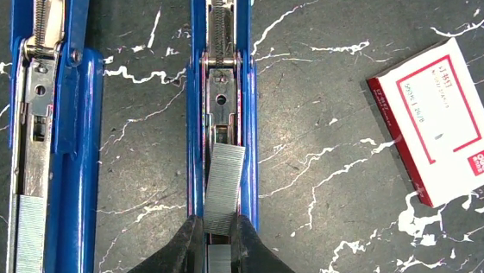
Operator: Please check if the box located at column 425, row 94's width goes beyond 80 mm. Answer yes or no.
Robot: No.
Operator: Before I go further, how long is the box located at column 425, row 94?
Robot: Approx. 68 mm.
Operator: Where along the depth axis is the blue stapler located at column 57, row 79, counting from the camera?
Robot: Approx. 150 mm.
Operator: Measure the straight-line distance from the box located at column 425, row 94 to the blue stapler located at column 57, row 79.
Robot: Approx. 159 mm.
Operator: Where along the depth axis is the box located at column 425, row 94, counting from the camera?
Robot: Approx. 168 mm.
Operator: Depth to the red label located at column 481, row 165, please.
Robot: Approx. 174 mm.
